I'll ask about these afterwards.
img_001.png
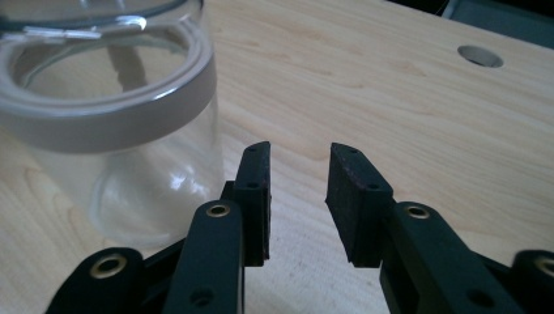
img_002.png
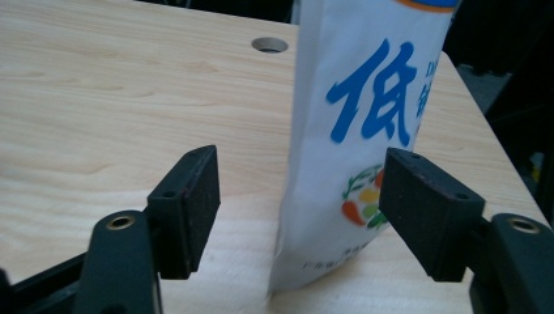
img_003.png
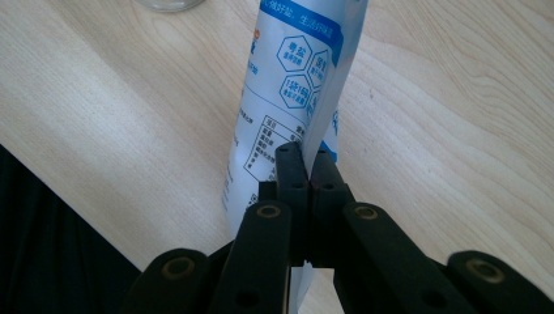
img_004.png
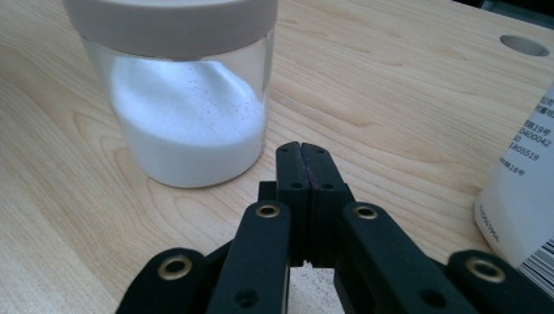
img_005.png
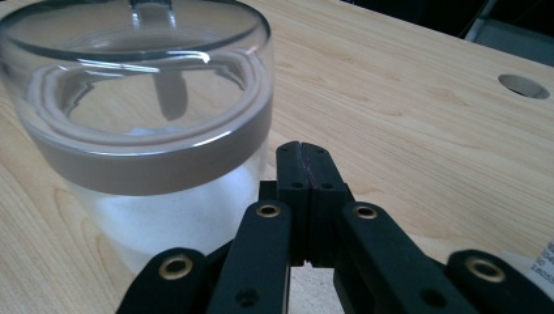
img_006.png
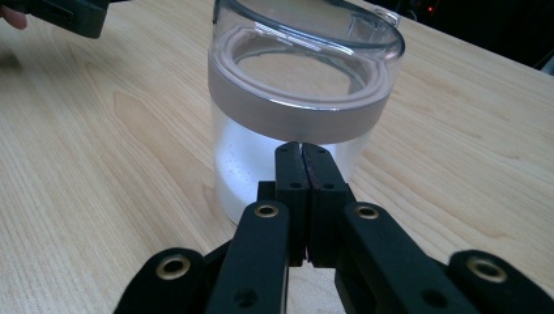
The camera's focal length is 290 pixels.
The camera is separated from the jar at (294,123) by 11.1 cm.
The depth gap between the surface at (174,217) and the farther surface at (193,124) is 5.8 cm.
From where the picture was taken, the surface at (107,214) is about 15.9 cm away.
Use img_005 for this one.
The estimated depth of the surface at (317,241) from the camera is 8.1 cm.
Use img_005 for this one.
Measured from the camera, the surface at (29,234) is 14.7 cm away.
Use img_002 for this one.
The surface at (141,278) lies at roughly 5.3 cm from the camera.
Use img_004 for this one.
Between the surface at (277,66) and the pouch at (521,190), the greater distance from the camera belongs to the surface at (277,66).
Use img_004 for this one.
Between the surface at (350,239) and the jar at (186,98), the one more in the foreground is the surface at (350,239).
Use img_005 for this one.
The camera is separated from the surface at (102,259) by 14.2 cm.
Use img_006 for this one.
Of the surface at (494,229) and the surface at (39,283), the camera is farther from the surface at (494,229).
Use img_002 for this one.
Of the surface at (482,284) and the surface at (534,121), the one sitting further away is the surface at (534,121).
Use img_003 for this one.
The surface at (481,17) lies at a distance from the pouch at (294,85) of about 20.0 cm.
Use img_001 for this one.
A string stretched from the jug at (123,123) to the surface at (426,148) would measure 20.9 cm.
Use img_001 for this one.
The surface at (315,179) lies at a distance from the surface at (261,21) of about 23.5 cm.
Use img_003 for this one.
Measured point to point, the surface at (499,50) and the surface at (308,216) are 24.2 cm apart.
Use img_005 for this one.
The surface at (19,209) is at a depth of 15.6 cm.
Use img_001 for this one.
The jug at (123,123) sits 8.7 cm from the camera.
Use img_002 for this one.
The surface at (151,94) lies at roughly 28.0 cm from the camera.
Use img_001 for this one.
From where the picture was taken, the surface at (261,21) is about 33.7 cm away.
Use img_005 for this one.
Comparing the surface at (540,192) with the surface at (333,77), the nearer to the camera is the surface at (540,192).
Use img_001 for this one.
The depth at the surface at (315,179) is 18.8 cm.
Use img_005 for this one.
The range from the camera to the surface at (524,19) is 123.2 cm.
